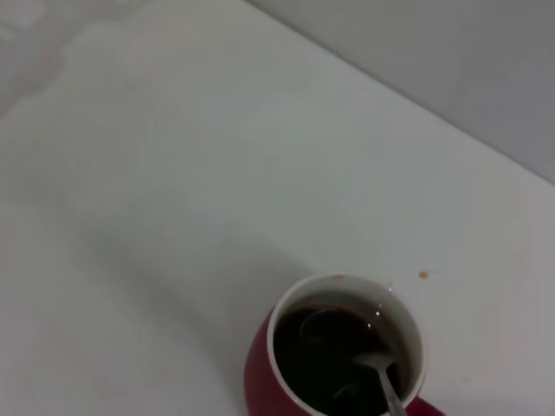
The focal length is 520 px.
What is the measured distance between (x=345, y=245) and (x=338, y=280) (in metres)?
0.091

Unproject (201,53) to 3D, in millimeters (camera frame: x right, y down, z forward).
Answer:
(-76, -146, 493)

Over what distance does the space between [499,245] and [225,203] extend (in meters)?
0.214

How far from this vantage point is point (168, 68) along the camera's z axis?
0.475m

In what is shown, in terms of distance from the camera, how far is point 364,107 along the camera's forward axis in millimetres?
480

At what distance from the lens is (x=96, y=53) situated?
0.473 meters

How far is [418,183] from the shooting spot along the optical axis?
17.10 inches

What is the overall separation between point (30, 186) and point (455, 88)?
344 millimetres

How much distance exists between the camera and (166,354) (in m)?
0.326

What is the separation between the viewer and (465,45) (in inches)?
16.08

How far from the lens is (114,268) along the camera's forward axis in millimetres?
355

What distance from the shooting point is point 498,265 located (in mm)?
397

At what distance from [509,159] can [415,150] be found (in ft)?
0.273

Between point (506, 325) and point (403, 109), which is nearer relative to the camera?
point (506, 325)

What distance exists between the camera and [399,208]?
416 mm

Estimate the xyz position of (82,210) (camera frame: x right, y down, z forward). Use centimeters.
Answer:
(-14.3, 0.1, 37.8)

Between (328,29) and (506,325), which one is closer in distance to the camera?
(506,325)

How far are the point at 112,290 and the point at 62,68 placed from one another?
222 millimetres

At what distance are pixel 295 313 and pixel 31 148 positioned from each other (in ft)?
0.800

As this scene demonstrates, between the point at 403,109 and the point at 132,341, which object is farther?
the point at 403,109

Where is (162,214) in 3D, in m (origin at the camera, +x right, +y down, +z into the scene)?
(-0.088, 0.004, 0.384)
